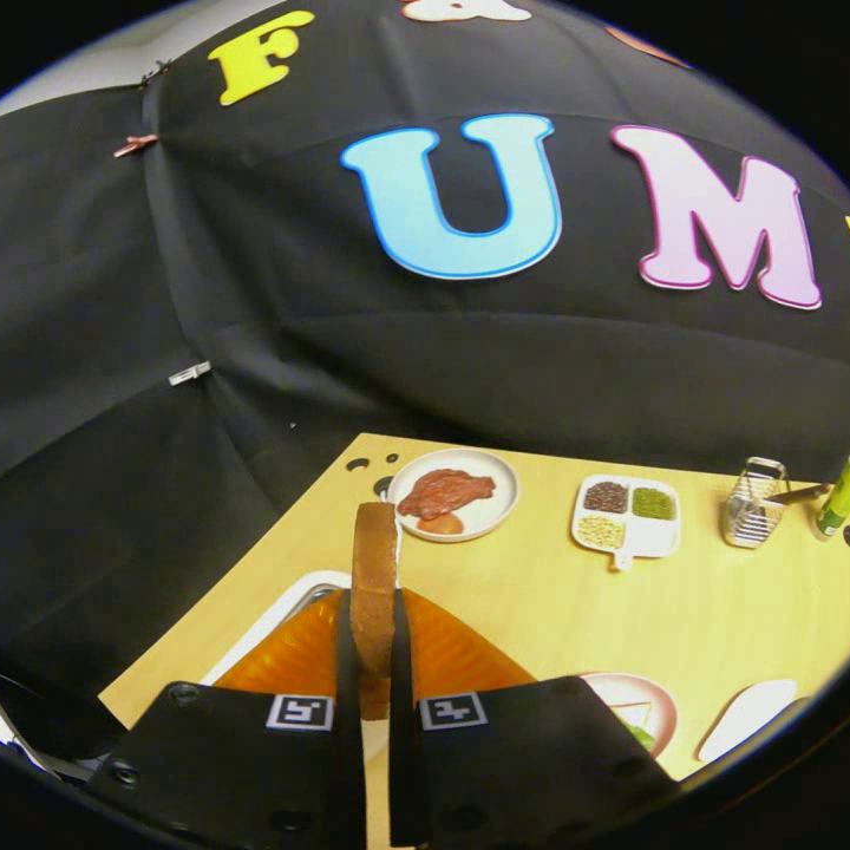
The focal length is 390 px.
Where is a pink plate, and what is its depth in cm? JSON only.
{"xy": [621, 688], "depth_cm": 23.4}
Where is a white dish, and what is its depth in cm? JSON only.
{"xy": [485, 511], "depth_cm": 54.1}
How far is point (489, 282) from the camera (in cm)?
53.9
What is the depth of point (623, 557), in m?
0.395
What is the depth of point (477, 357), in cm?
63.3
